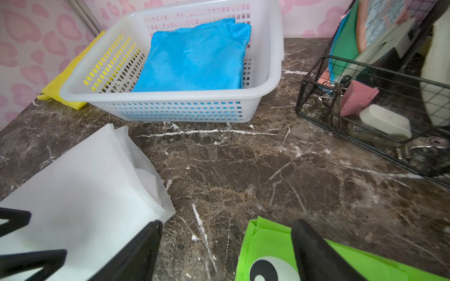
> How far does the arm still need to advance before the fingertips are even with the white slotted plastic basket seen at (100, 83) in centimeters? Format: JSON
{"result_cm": 25.7}
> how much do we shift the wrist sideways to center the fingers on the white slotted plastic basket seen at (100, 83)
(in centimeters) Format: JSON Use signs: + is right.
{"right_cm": -24.1}
